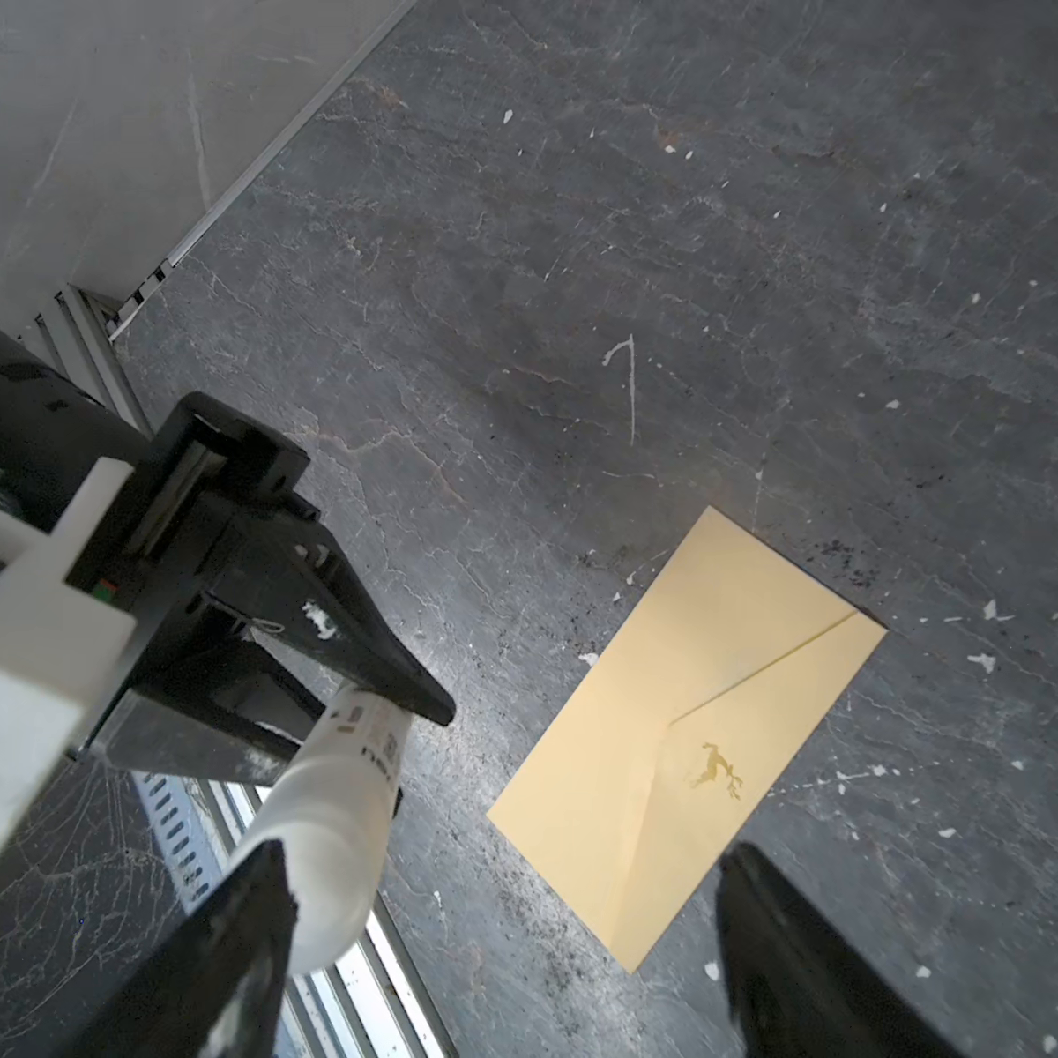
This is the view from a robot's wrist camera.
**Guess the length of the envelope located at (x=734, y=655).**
My estimate is 0.219 m.

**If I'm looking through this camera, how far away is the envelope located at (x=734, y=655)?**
It's 0.330 m away.

